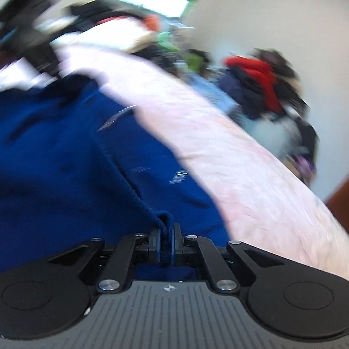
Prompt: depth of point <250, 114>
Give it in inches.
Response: Roughly 63.8 inches from the viewpoint.

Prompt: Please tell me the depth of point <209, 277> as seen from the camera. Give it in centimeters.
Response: Around 6.1 centimeters.

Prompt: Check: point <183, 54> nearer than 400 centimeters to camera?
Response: yes

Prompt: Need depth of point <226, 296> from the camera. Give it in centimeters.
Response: Approximately 5.0 centimeters.

